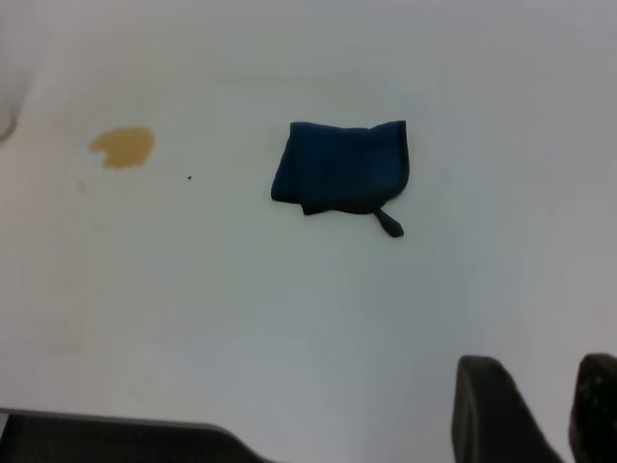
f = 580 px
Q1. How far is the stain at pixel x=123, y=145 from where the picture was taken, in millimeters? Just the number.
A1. 640

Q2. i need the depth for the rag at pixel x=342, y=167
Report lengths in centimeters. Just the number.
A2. 57.9

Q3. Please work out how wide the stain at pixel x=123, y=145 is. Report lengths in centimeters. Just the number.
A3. 7.0

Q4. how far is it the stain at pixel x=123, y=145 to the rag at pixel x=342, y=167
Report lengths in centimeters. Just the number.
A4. 24.3

